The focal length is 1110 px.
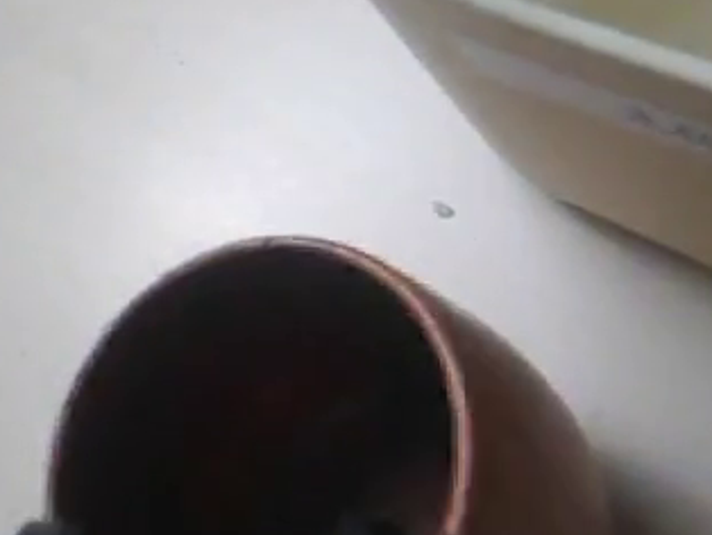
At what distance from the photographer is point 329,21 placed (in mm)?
274

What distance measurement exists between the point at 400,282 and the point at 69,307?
147 millimetres

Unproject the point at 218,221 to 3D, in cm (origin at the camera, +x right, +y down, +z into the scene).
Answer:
(-3.3, -1.1, 26.7)

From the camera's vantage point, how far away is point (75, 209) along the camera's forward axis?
11.33 inches

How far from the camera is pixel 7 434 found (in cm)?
27.1

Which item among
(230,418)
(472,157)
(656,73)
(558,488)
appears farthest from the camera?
(472,157)

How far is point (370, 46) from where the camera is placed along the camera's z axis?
266 mm

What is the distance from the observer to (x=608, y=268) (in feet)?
0.73

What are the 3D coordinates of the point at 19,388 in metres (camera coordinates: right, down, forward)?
(-0.085, 0.031, 0.274)

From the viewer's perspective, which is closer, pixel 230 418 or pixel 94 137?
pixel 230 418

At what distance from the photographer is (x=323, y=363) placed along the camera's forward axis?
196mm

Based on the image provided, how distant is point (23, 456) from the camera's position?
0.27 metres

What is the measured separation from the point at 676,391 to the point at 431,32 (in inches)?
3.37

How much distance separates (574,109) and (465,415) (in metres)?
0.05

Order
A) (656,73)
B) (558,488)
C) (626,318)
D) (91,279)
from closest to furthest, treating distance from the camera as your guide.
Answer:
1. (656,73)
2. (558,488)
3. (626,318)
4. (91,279)

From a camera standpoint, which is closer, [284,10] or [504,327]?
[504,327]

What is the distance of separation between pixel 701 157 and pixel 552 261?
79mm

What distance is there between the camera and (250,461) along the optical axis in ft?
0.66

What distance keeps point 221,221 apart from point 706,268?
0.11 meters

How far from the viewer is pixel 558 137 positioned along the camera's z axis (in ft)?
0.59

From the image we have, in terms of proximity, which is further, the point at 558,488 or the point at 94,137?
the point at 94,137

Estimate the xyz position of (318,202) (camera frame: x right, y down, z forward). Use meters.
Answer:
(-0.009, -0.015, 0.257)

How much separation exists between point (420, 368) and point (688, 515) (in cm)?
5.3
